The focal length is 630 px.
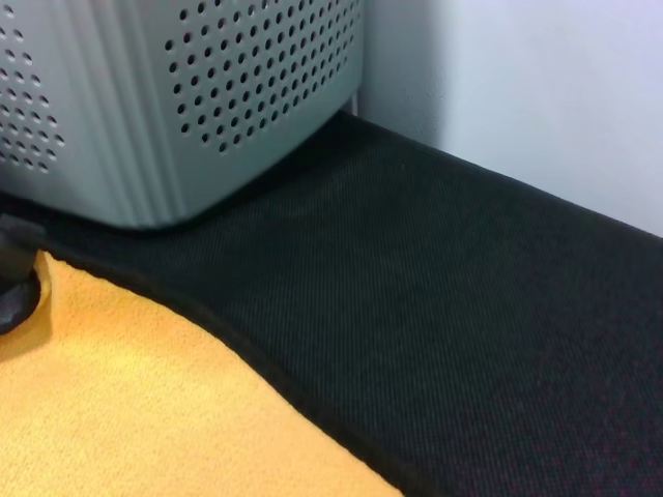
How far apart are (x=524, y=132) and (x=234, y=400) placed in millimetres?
272

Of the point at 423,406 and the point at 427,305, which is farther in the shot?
the point at 427,305

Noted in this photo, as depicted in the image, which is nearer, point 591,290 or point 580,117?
point 591,290

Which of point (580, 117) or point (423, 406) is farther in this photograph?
point (580, 117)

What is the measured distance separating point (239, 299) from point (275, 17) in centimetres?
15.2

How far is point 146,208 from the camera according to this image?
332mm

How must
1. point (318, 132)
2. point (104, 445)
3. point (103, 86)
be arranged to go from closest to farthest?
point (104, 445) → point (103, 86) → point (318, 132)

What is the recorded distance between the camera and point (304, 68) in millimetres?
377

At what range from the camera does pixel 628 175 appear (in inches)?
15.39

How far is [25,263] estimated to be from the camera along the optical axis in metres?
0.298

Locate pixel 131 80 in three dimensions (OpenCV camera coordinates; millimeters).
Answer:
(-94, -77, 285)

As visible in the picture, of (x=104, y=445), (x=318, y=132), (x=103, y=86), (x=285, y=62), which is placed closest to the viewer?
(x=104, y=445)

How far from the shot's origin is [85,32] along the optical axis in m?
0.269

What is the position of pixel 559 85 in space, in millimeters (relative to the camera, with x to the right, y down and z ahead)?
(137, -102, 391)

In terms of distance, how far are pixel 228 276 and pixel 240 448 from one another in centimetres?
10.4

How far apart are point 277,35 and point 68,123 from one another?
118mm

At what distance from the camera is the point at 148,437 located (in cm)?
24.5

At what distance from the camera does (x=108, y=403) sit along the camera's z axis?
0.849 ft

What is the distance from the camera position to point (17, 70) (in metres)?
0.294

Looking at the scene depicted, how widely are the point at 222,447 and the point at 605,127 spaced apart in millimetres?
294

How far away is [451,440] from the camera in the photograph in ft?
0.792

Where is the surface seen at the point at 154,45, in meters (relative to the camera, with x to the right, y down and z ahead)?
(-0.082, -0.092, 0.282)

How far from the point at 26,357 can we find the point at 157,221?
9.5 centimetres
